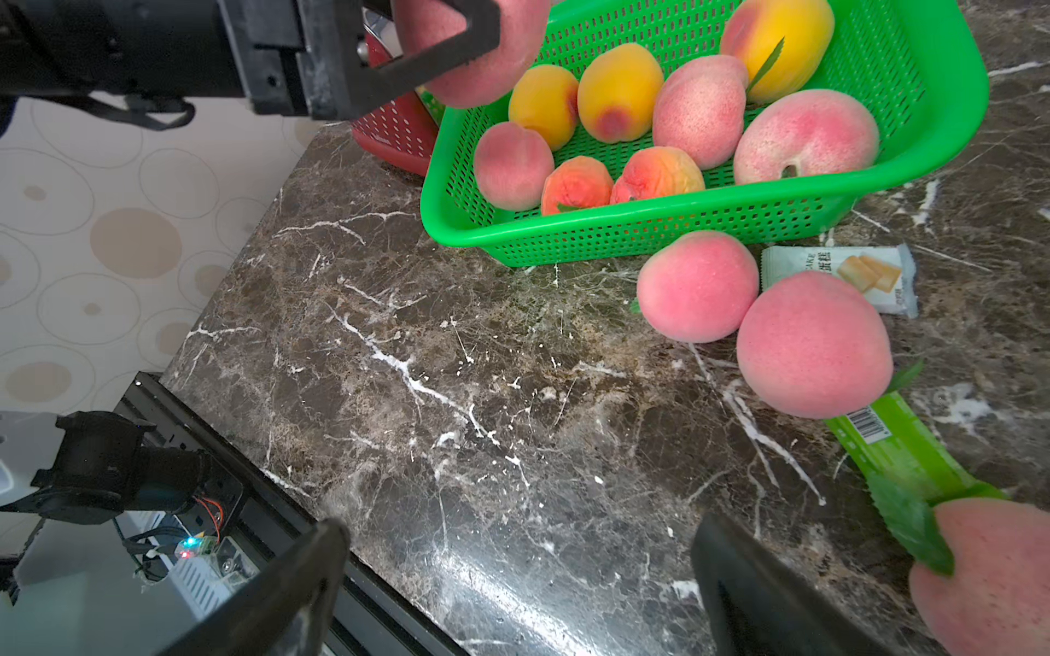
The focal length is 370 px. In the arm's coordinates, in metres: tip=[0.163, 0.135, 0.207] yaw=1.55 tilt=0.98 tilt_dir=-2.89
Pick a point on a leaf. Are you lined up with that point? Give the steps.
Leaf: at (909, 517)
Going straight down, the gripper lands at: (631, 530)
Error right in the image ≈ 0.145 m
Error up in the image ≈ 0.007 m
Image right, in the arm's axes = (cos(yaw), sin(yaw)) = (cos(1.55), sin(1.55)) = (0.021, 1.000)
Image up, in the arm's axes = (-sin(yaw), cos(yaw)) = (-1.000, 0.021)
Move = error right × image right + error up × image up = 0.145 × (0.021, 1.000) + 0.007 × (-1.000, 0.021) = (-0.004, 0.145) m
New position = tip + move = (0.163, 0.135) + (-0.004, 0.145) = (0.159, 0.280) m
Distance to move = √((-0.004)² + 0.145²) = 0.145 m
Lined up (within 0.02 m)? 0.145 ≥ 0.02, so no
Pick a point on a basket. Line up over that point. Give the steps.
Basket: at (902, 58)
Going straight down, the gripper lands at: (631, 530)
Error right in the image ≈ 0.212 m
Error up in the image ≈ 0.254 m
Image right, in the arm's axes = (cos(yaw), sin(yaw)) = (cos(1.55), sin(1.55)) = (0.021, 1.000)
Image up, in the arm's axes = (-sin(yaw), cos(yaw)) = (-1.000, 0.021)
Move = error right × image right + error up × image up = 0.212 × (0.021, 1.000) + 0.254 × (-1.000, 0.021) = (-0.250, 0.217) m
New position = tip + move = (0.163, 0.135) + (-0.250, 0.217) = (-0.087, 0.352) m
Distance to move = √((-0.250)² + 0.217²) = 0.331 m
Lined up before moving (within 0.02 m)? 0.331 ≥ 0.02, so no
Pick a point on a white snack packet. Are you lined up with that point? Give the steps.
White snack packet: at (876, 269)
Going straight down, the gripper lands at: (631, 530)
Error right in the image ≈ 0.185 m
Error up in the image ≈ 0.151 m
Image right, in the arm's axes = (cos(yaw), sin(yaw)) = (cos(1.55), sin(1.55)) = (0.021, 1.000)
Image up, in the arm's axes = (-sin(yaw), cos(yaw)) = (-1.000, 0.021)
Move = error right × image right + error up × image up = 0.185 × (0.021, 1.000) + 0.151 × (-1.000, 0.021) = (-0.147, 0.188) m
New position = tip + move = (0.163, 0.135) + (-0.147, 0.188) = (0.016, 0.323) m
Distance to move = √((-0.147)² + 0.188²) = 0.239 m
Lined up (within 0.02 m)? 0.239 ≥ 0.02, so no
